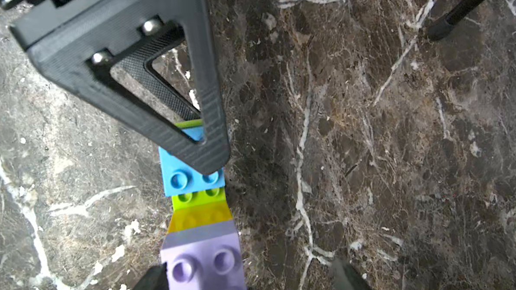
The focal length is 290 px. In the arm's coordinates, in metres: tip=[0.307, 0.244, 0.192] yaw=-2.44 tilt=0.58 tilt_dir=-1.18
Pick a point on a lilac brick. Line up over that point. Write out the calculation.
Lilac brick: at (207, 277)
Going straight down, the gripper lands at: (234, 247)
Offset right in the image ~ -0.011 m
Offset up in the image ~ -0.010 m
Image right, in the arm's axes = (cos(yaw), sin(yaw)) = (cos(-2.44), sin(-2.44)) = (-0.764, -0.645)
Image up, in the arm's axes = (-sin(yaw), cos(yaw)) = (0.645, -0.764)
Move = offset right * image right + offset up * image up = -0.011 * (-0.764, -0.645) + (-0.010) * (0.645, -0.764) = (0.002, 0.015) m
New position = tip + move = (0.307, 0.244) + (0.002, 0.015) = (0.309, 0.259) m
Distance to move = sqrt(0.002**2 + 0.015**2) = 0.015 m
Lined up already (within 0.02 m)? 0.015 < 0.02, so yes
